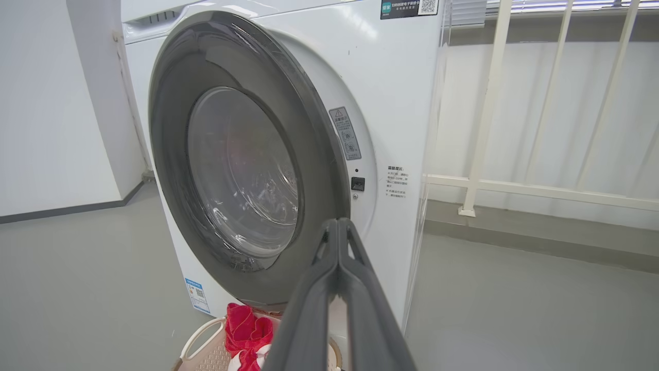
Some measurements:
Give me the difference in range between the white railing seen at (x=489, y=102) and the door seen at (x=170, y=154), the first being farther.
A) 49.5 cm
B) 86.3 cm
A
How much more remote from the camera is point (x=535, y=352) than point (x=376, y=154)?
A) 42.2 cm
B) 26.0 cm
B
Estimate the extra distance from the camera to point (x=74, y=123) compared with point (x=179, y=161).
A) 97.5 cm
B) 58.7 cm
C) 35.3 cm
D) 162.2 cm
A
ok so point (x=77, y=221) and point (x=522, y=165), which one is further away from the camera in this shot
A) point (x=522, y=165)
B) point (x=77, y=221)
B
